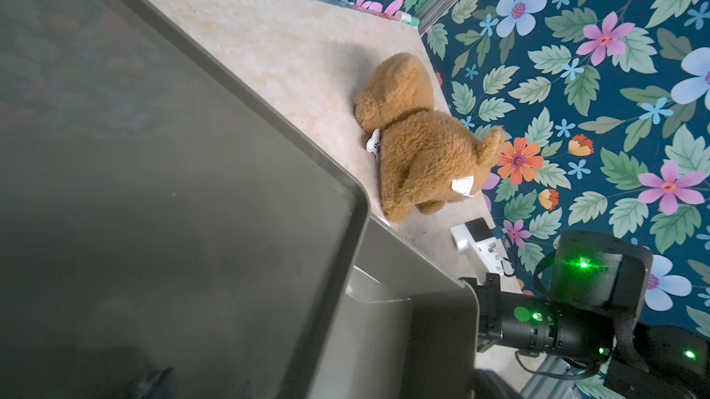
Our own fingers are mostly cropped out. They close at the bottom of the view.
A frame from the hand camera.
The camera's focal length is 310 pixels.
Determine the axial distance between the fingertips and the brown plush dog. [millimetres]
Around 331 mm.
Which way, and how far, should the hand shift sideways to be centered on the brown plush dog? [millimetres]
Right: 134 mm.
